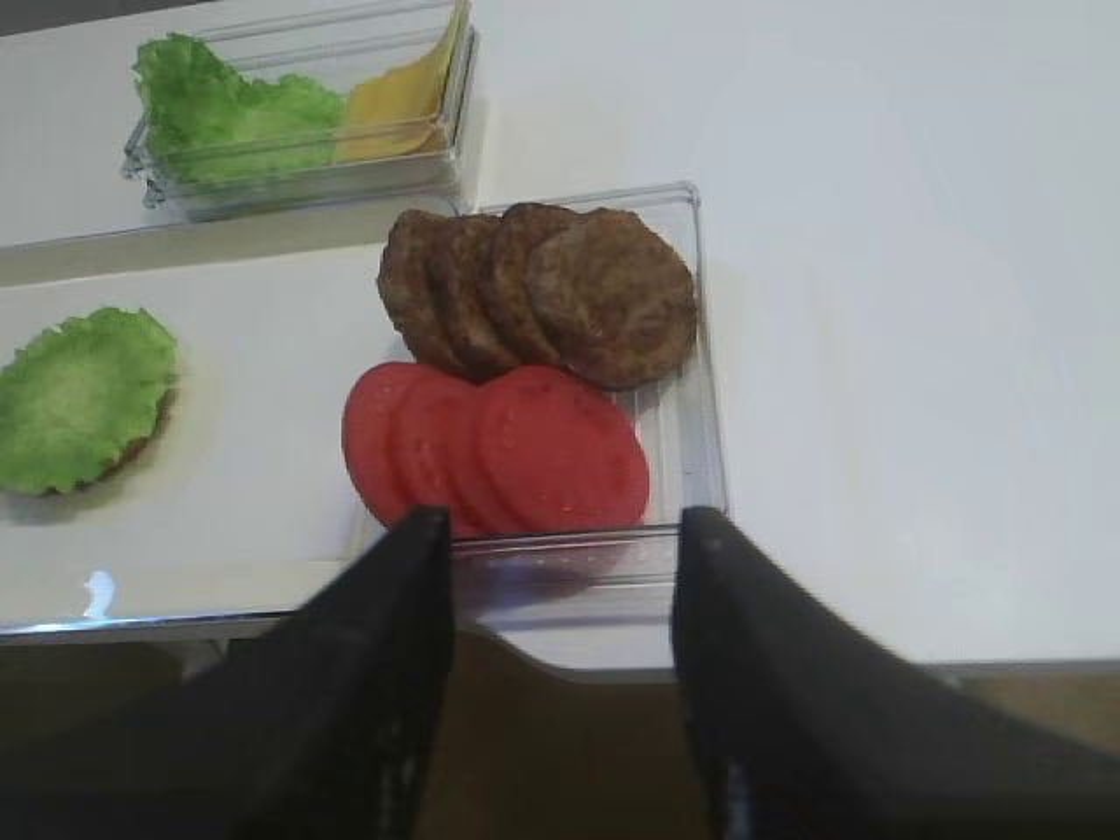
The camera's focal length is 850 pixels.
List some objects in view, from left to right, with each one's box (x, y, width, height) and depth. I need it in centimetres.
- green lettuce leaf: [0, 308, 177, 187]; 45.2 cm
- white cutting board: [0, 245, 406, 329]; 43.0 cm
- brown burger patty: [42, 388, 133, 109]; 45.0 cm
- clear plastic tray: [122, 0, 359, 220]; 60.1 cm
- green lettuce leaf: [135, 33, 210, 151]; 51.5 cm
- yellow cheese slice: [336, 0, 131, 163]; 53.0 cm
- red tomato slice: [343, 362, 96, 165]; 34.4 cm
- brown burger patty: [376, 210, 91, 166]; 37.7 cm
- red tomato slice: [388, 374, 95, 163]; 35.2 cm
- brown burger patty: [427, 215, 93, 167]; 39.0 cm
- red tomato slice: [448, 388, 82, 148]; 33.8 cm
- clear plastic tray: [455, 184, 271, 436]; 39.9 cm
- red tomato slice: [474, 366, 175, 164]; 36.1 cm
- brown burger patty: [480, 203, 103, 163]; 40.1 cm
- brown burger patty: [527, 210, 171, 178]; 39.9 cm

